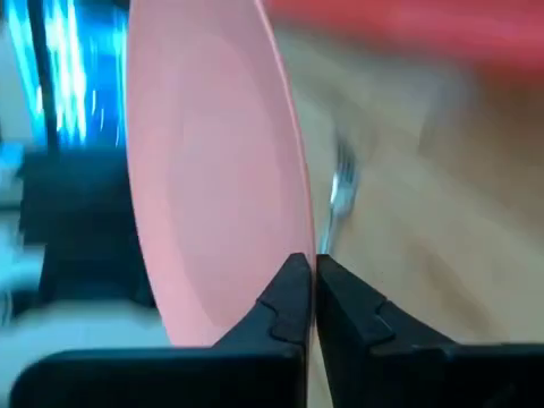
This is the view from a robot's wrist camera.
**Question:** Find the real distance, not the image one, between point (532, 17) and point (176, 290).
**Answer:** 20.8 cm

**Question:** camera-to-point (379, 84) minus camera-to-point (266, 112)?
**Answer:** 12.9 cm

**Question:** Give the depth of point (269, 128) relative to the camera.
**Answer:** 12.5 cm

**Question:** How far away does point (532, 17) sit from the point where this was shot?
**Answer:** 15.0 cm

